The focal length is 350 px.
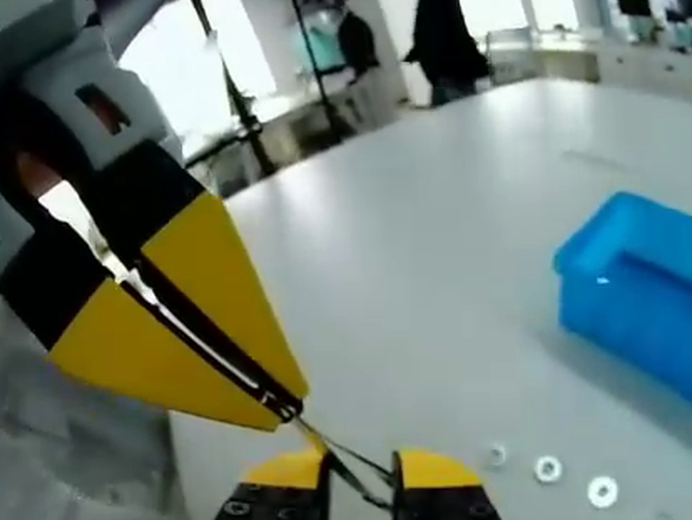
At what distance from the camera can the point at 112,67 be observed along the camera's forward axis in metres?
0.08

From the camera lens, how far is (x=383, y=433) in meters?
0.19

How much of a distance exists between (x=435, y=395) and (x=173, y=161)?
0.629 feet

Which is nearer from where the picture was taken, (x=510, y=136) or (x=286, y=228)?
(x=286, y=228)

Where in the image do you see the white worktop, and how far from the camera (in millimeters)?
(423, 249), 335 millimeters

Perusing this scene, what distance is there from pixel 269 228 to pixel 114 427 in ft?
1.14

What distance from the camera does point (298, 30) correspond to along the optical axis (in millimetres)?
1597

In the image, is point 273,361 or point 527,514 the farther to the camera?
point 527,514

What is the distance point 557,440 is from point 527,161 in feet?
1.30

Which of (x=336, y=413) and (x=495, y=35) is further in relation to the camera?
(x=495, y=35)

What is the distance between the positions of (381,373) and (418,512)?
0.555 ft

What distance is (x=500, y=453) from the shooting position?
0.15m

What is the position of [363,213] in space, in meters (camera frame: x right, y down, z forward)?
(0.022, -0.059, 0.440)

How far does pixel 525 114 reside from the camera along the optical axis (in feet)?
2.03

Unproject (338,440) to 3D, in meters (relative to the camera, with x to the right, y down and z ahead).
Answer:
(-0.005, 0.110, 0.196)

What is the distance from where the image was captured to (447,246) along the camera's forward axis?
1.073ft

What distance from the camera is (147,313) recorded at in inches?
2.41

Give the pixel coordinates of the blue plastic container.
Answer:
(679,298)

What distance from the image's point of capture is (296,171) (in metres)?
0.70
